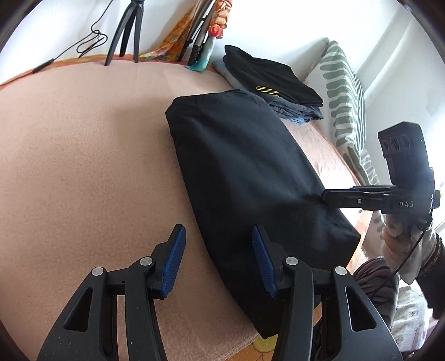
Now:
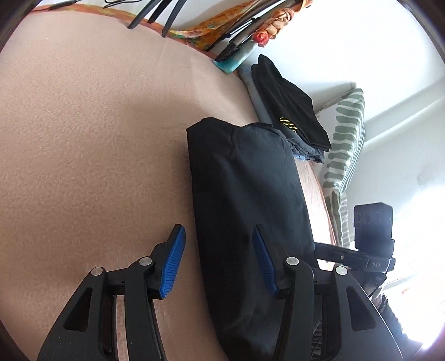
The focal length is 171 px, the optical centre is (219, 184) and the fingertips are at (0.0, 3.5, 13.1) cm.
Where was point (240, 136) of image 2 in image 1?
[202, 102]
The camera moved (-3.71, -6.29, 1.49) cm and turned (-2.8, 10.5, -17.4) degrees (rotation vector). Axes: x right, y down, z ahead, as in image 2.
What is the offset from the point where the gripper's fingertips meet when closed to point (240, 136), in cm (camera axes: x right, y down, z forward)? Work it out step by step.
Same point in image 1: (202, 102)
Lens distortion: too large to triangulate
Depth ≈ 14.9 cm
Right of the camera ≈ 1.9 cm
Down from the camera ≈ -4.4 cm
From the fingertips = (right, down, depth) - fingertips = (1.9, -4.4, 14.9) - (0.0, 3.5, 13.1) = (1.9, -7.9, 1.8) cm
Is that point where the fingertips would close? no
